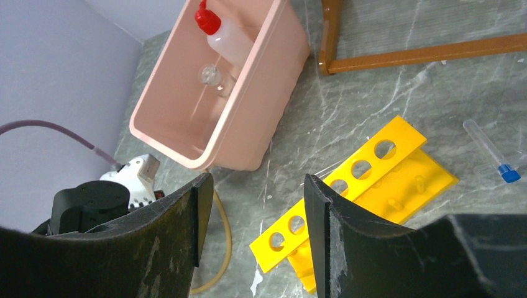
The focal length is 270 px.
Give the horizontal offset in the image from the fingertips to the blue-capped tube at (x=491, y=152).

Right: 25.0 centimetres.

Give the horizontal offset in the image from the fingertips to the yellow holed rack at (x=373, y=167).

Right: 11.4 centimetres.

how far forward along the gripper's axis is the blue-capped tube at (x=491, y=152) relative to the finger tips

10.4 centimetres.

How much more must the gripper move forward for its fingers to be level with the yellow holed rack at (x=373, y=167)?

8.3 centimetres.

